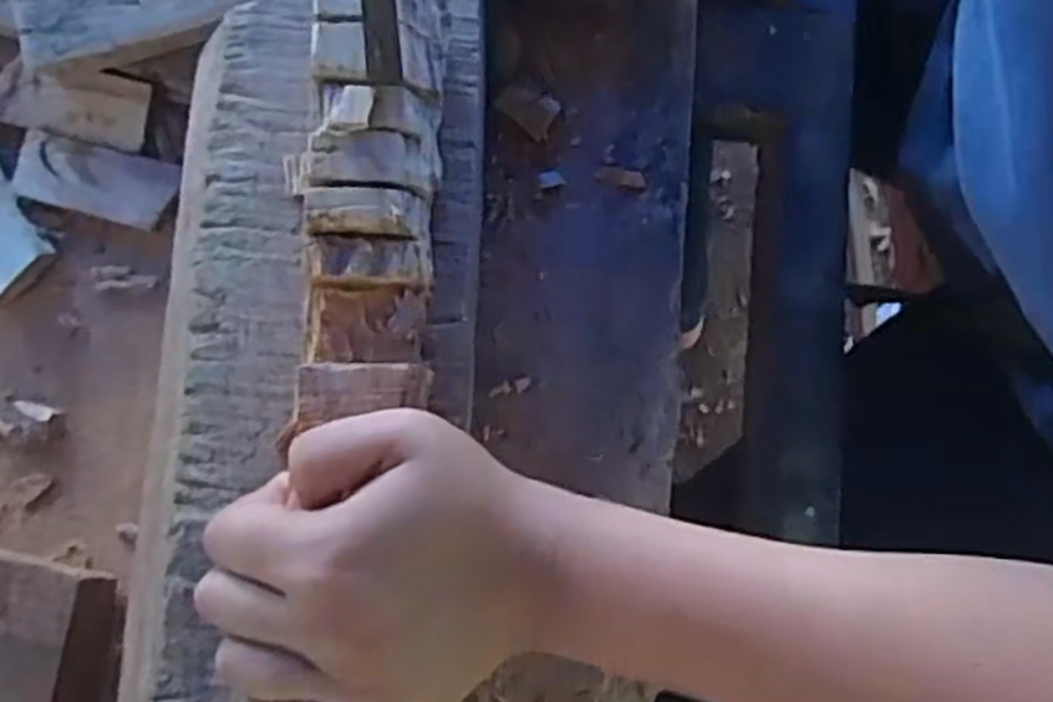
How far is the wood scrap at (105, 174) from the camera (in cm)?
45.5
